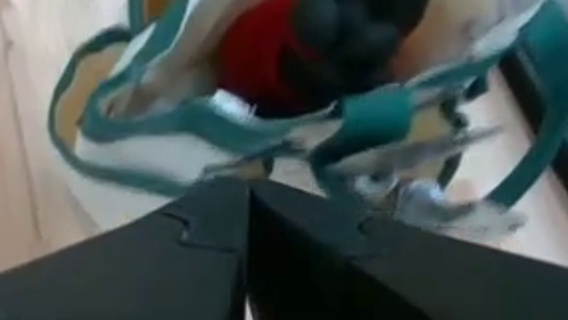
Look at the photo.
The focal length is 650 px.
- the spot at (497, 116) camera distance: 18 inches
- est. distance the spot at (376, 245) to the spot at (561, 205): 16 inches
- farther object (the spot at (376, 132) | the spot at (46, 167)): the spot at (46, 167)
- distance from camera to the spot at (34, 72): 13 inches
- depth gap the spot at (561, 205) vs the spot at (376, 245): 14 inches
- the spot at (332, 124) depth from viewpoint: 7 inches
